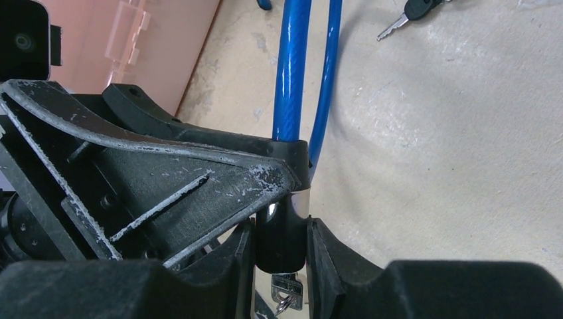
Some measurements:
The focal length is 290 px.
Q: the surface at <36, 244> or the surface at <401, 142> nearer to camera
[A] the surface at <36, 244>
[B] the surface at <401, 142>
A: [A]
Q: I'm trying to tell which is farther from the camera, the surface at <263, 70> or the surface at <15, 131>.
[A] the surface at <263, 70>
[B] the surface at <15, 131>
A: [A]
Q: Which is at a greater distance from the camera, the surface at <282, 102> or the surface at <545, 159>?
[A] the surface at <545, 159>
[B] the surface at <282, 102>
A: [A]
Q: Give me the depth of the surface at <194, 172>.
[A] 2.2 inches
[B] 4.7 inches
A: [B]
